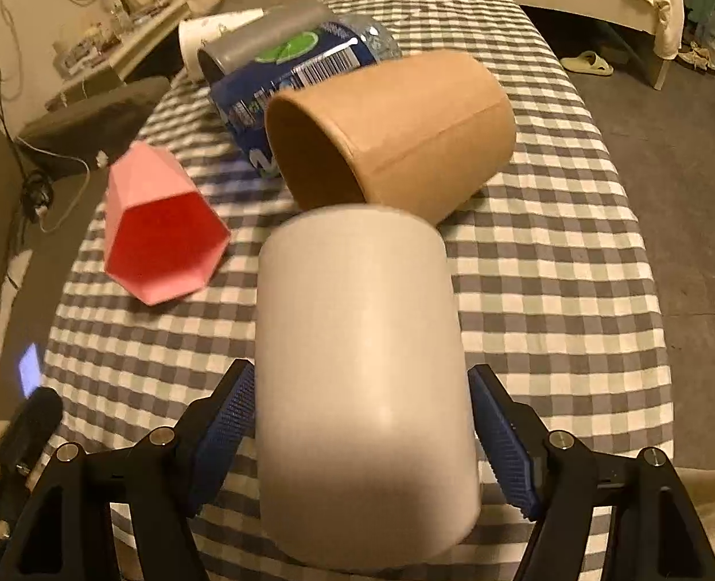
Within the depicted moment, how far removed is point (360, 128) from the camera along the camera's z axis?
10.2 centimetres

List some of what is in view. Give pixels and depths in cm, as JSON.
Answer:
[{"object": "plain white cup", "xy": [363, 382], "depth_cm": 8.5}, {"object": "checkered cloth", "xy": [552, 290], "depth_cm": 15.1}]

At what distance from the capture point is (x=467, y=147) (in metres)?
0.12

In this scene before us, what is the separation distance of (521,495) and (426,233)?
8.0 centimetres

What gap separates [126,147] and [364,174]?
0.75 m

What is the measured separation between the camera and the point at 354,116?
0.10 meters

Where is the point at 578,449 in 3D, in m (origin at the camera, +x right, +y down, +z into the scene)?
(0.053, 0.040, 0.068)

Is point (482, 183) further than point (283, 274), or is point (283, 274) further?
point (482, 183)

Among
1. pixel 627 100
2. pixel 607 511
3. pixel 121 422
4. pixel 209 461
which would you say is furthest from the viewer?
pixel 627 100

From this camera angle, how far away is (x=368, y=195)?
10.5cm

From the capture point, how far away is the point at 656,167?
73.2cm

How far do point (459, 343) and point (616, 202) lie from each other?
15.0 cm

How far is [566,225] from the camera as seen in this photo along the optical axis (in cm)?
16.3

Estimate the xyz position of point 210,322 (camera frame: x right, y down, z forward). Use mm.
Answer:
(-78, 18, 176)

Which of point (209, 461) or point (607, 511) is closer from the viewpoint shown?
point (209, 461)

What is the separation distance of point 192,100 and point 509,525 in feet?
1.29

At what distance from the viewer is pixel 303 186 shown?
175 millimetres

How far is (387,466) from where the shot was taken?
0.08m
